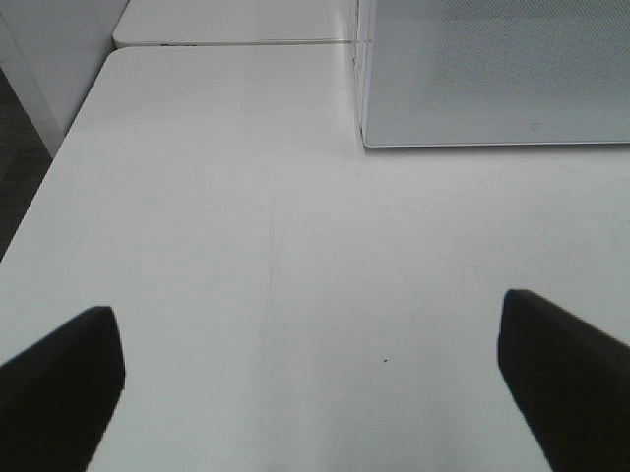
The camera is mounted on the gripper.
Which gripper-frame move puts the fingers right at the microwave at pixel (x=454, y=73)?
right by 13.1 cm, up by 3.6 cm, forward by 34.8 cm

